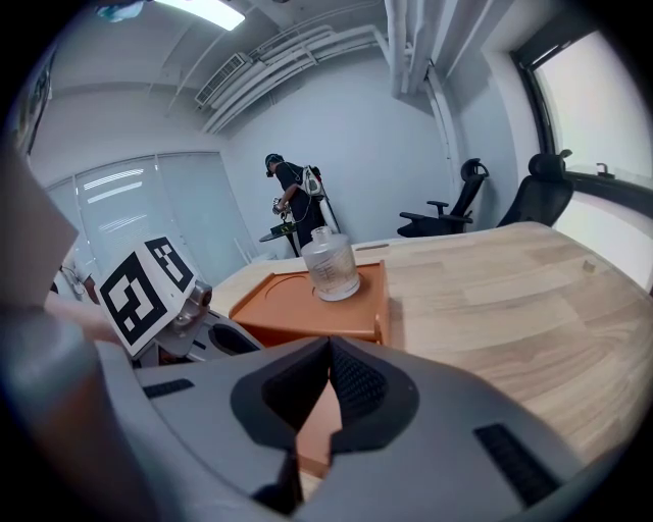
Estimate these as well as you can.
[INFO] box pixel: (297, 305)
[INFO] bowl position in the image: Not in the image
